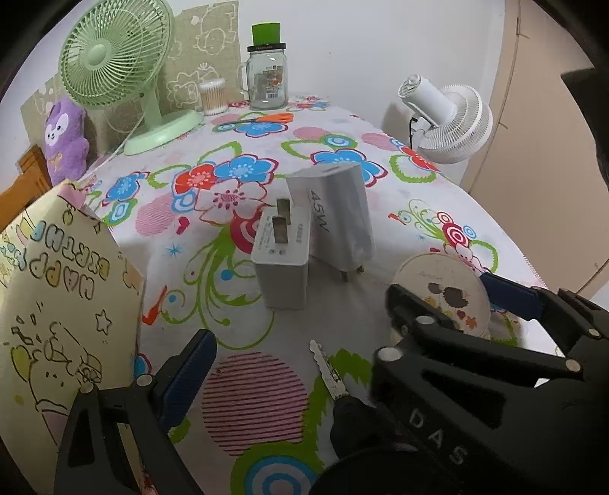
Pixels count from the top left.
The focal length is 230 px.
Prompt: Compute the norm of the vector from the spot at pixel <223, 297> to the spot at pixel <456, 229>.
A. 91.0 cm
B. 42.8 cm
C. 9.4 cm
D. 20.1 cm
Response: D

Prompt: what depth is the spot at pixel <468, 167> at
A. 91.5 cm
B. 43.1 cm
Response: A

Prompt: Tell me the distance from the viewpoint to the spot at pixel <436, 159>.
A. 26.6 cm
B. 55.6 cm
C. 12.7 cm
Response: B

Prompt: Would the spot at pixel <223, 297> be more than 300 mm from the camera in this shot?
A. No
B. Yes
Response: A

